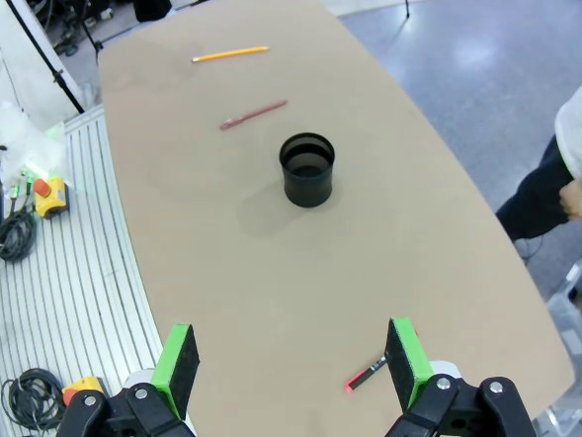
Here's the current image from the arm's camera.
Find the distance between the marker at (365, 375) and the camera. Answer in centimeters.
Around 47.6 cm.
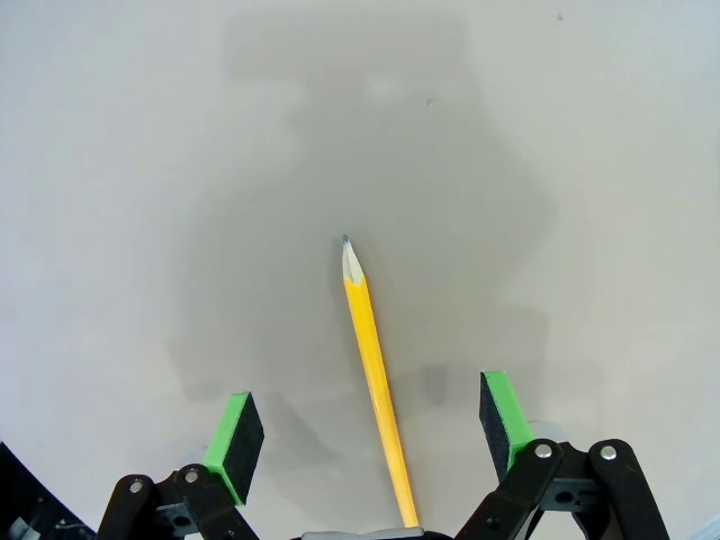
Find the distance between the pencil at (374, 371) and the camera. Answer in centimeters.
Around 15.2 cm.
